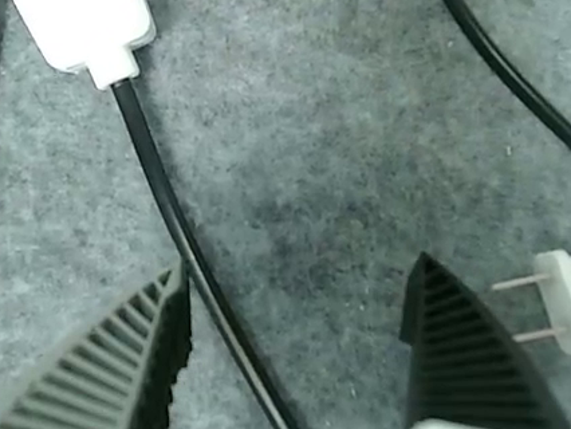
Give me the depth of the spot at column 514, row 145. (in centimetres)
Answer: 16 centimetres.
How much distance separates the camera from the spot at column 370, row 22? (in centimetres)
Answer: Maybe 16 centimetres.
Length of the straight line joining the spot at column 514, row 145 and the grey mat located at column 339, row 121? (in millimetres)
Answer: I'd say 46 millimetres.
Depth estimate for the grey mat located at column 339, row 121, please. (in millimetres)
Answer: The depth is 160 millimetres.
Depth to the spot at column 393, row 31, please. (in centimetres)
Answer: Depth: 16 centimetres.
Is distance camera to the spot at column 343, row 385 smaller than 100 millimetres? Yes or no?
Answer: No.
